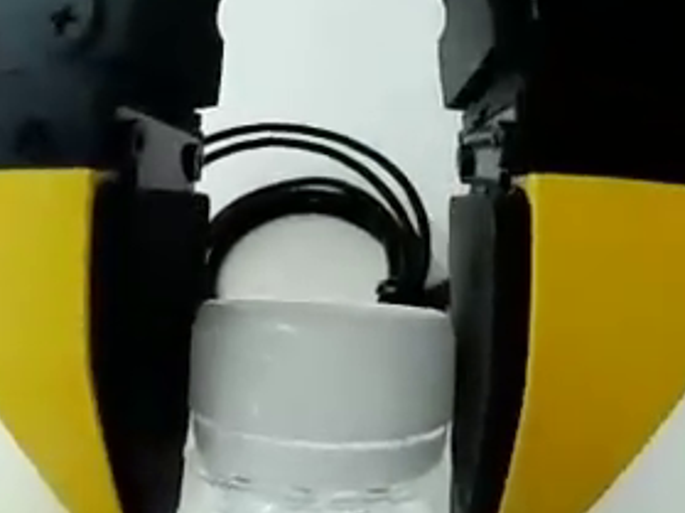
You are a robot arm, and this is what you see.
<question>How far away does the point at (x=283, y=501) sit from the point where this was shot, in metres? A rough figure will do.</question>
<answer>0.06 m</answer>
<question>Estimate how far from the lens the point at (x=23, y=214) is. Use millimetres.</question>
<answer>43 mm</answer>
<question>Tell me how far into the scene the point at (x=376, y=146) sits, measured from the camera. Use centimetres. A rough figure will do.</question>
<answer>26 cm</answer>
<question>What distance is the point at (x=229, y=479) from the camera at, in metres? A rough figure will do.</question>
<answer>0.06 m</answer>
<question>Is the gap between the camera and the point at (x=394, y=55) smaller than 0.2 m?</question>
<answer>no</answer>
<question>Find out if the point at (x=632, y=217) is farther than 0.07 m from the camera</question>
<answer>no</answer>
